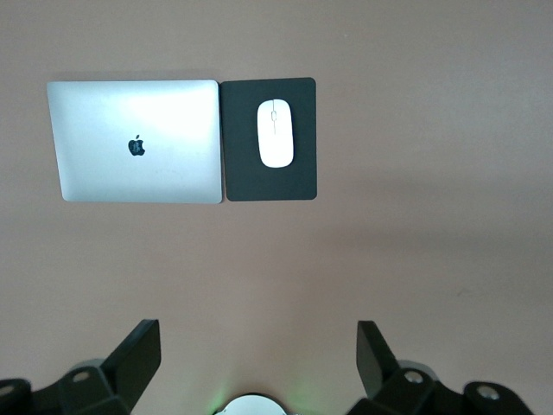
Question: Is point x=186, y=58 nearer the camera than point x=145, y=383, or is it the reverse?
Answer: Point x=145, y=383.

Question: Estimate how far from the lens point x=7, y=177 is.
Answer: Approximately 24.6 inches.

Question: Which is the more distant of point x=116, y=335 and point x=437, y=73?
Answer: Point x=116, y=335.

